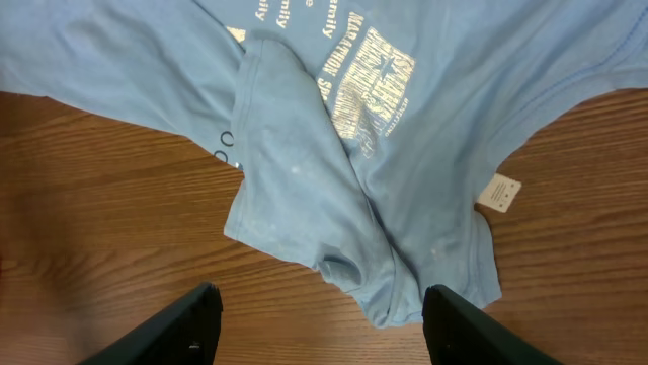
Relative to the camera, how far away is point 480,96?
24.2 centimetres

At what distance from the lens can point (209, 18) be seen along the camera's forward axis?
0.289 metres

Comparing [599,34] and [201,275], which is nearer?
[599,34]

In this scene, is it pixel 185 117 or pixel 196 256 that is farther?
pixel 196 256

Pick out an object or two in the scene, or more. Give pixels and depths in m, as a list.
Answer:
- small white tag (501, 191): 0.253 m

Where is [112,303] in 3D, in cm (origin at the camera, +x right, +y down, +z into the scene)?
(-26.6, 15.7, 41.6)

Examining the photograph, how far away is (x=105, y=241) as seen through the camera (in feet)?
1.292

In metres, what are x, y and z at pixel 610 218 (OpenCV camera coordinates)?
(0.210, 0.027, 0.236)

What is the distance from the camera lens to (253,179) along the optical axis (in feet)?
1.018

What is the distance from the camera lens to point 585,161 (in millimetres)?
233

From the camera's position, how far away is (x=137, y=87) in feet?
1.074

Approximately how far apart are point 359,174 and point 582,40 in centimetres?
18.0

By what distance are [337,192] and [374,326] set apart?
0.451ft

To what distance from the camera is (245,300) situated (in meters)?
0.352

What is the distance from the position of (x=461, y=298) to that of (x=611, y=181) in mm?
229

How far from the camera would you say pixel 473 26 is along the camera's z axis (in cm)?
23.3

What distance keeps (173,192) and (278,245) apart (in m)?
0.128

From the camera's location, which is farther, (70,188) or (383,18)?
(70,188)
